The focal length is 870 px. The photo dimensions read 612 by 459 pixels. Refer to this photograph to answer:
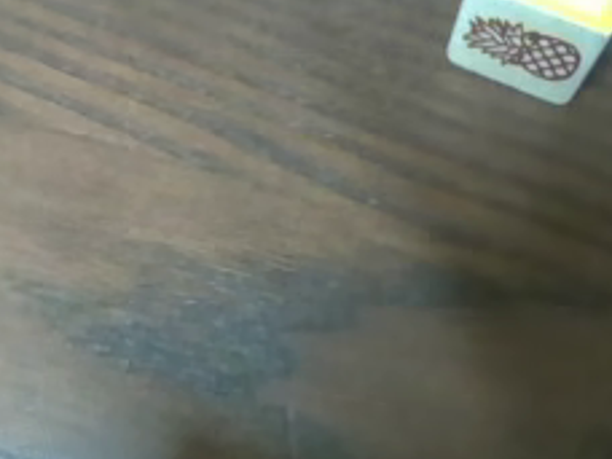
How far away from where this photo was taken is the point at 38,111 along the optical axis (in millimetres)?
193

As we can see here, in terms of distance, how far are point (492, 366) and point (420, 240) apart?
30 millimetres

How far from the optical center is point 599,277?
183 millimetres

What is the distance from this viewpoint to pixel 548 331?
179mm

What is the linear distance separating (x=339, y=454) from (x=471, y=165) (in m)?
0.069

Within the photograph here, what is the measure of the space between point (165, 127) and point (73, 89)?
22 mm

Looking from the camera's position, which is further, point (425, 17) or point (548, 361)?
point (425, 17)

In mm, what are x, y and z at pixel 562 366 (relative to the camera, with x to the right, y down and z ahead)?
(52, 28, 177)

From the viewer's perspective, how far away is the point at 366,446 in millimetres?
170

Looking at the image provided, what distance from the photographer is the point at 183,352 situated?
0.176 m

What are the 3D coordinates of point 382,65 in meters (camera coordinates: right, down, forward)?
(0.017, -0.037, 0.199)

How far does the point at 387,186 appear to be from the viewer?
0.621ft

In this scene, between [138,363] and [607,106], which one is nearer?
[138,363]

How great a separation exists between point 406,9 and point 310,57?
0.026 metres

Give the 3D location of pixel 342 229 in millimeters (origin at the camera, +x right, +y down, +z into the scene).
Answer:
(8, 0, 186)

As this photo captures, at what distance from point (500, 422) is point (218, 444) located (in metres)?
0.056

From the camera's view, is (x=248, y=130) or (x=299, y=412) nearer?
(x=299, y=412)

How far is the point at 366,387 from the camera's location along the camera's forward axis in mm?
174

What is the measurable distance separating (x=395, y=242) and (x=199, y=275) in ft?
0.137

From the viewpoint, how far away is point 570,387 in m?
0.175

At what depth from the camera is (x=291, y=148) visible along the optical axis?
0.629ft
